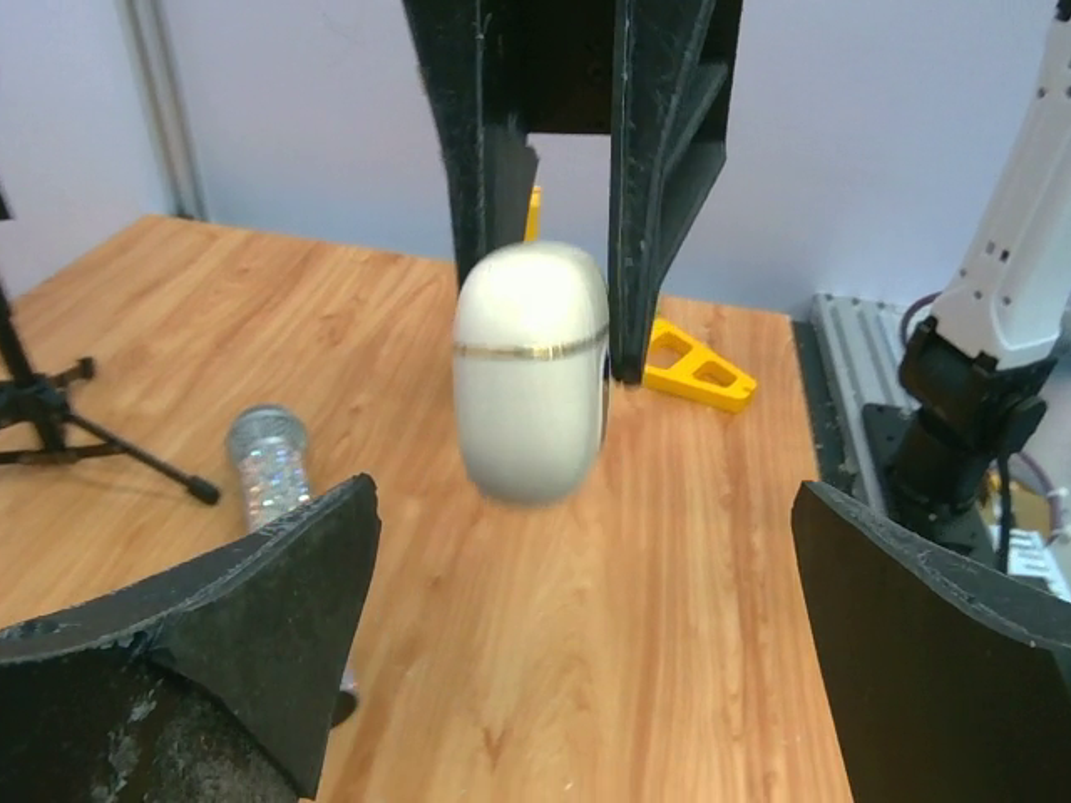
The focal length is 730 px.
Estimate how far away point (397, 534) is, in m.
0.477
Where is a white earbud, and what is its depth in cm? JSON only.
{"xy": [534, 313], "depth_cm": 10.9}
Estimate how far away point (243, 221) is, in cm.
84.8
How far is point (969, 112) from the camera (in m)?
0.687
